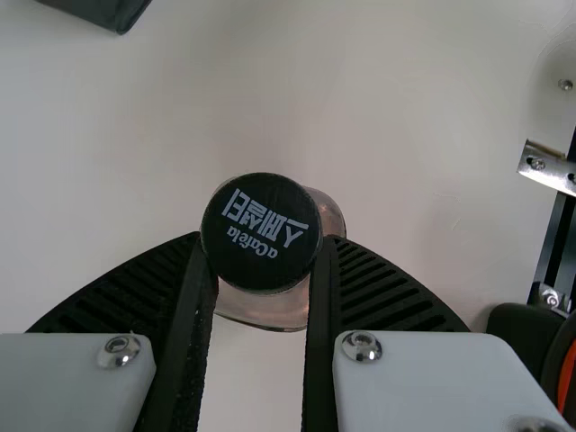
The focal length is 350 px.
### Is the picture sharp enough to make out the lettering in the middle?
Yes, the pale lettering is clear enough to make out, though it appears upside down.

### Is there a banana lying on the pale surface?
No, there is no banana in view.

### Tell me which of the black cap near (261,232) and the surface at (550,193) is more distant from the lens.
The surface at (550,193).

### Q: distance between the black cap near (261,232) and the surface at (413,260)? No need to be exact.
Roughly 23 centimeters.

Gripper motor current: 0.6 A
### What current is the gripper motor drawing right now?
The gripper motor is drawing 0.6 A.

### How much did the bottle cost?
I can't tell the price from this photo.

